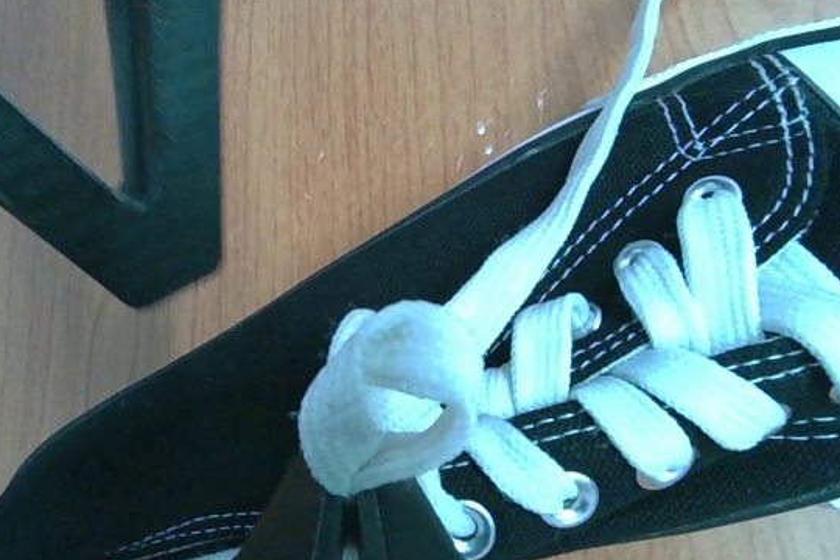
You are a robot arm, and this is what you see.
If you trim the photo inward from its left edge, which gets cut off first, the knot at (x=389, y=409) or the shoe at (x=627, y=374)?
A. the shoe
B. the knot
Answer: B. the knot
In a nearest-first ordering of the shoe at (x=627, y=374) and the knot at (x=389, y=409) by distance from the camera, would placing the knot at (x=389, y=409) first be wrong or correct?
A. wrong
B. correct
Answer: B. correct
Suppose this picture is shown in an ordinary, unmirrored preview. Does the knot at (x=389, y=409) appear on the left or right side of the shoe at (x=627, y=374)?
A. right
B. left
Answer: B. left
